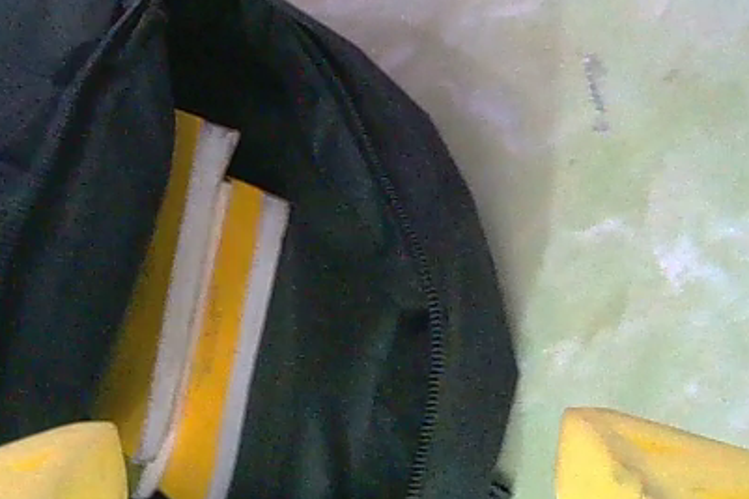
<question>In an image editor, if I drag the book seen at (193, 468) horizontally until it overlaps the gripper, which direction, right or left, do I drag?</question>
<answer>right</answer>
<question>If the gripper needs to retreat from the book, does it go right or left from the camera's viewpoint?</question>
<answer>right</answer>
